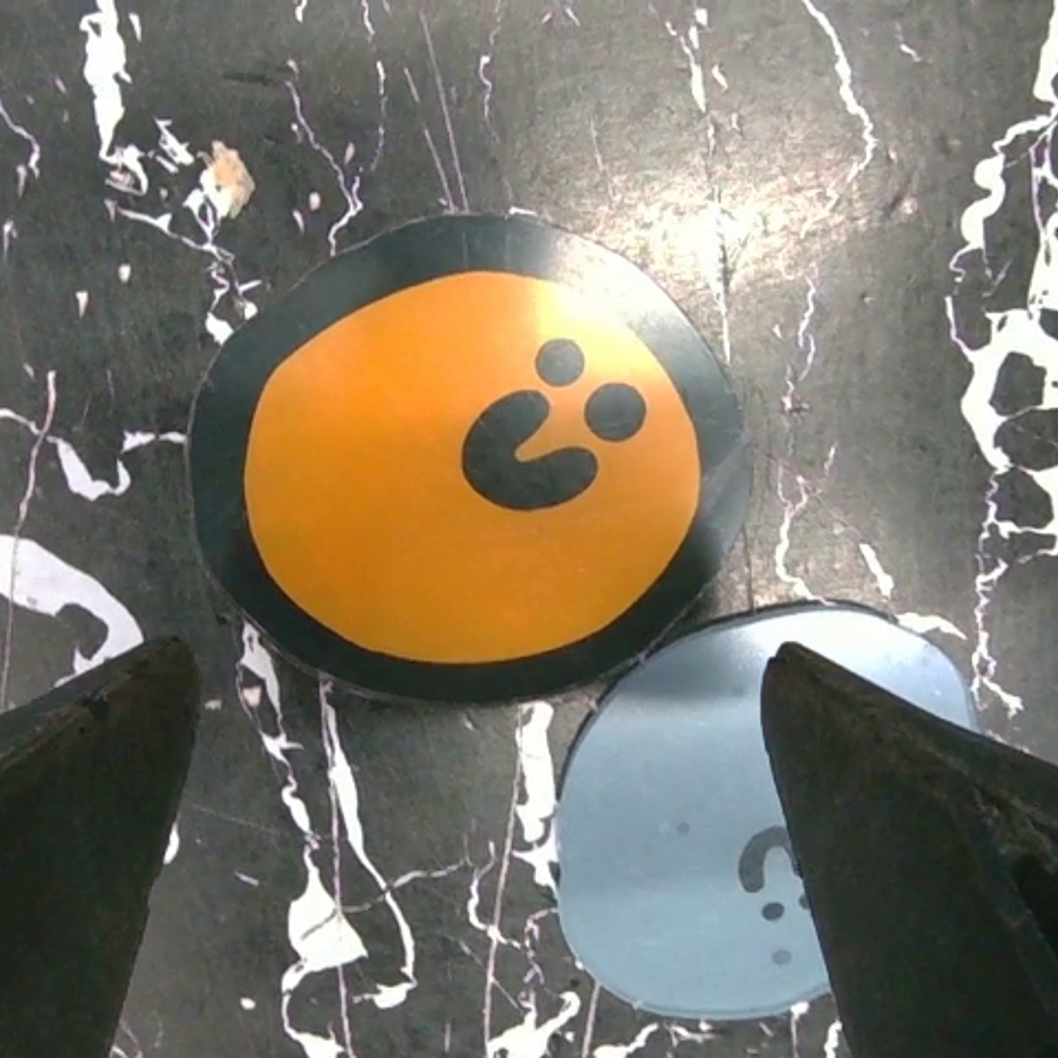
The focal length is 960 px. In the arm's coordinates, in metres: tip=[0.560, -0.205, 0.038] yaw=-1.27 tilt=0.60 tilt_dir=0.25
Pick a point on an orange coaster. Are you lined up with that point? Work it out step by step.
Orange coaster: pixel (468, 488)
Going straight down, the gripper lands at: (474, 614)
Gap right in the picture ≈ -0.001 m
Gap up in the picture ≈ 0.023 m
Picture right, in the arm's axes = (cos(yaw), sin(yaw)) = (cos(-1.27), sin(-1.27)) = (0.296, -0.955)
Picture up, in the arm's axes = (-sin(yaw), cos(yaw)) = (0.955, 0.296)
Move = gap right · picture right + gap up · picture up = -0.001 · (0.296, -0.955) + 0.023 · (0.955, 0.296) = (0.022, 0.008) m
Goal = tip + move = (0.560, -0.205) + (0.022, 0.008) = (0.582, -0.197) m
Distance to move = √(0.022² + 0.008²) = 0.023 m
Lined up (within 0.02 m)? 0.023 ≥ 0.02, so no
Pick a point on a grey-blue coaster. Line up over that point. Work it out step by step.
Grey-blue coaster: pixel (686, 847)
Going straight down, the gripper lands at: (474, 614)
Gap right in the picture ≈ 0.040 m
Gap up in the picture ≈ -0.047 m
Picture right, in the arm's axes = (cos(yaw), sin(yaw)) = (cos(-1.27), sin(-1.27)) = (0.296, -0.955)
Picture up, in the arm's axes = (-sin(yaw), cos(yaw)) = (0.955, 0.296)
Move = gap right · picture right + gap up · picture up = 0.040 · (0.296, -0.955) + (-0.047) · (0.955, 0.296) = (-0.033, -0.052) m
Goal = tip + move = (0.560, -0.205) + (-0.033, -0.052) = (0.527, -0.257) m
Distance to move = √((-0.033)² + (-0.052)²) = 0.062 m
Lined up before the move (within 0.02 m)? 0.062 ≥ 0.02, so no
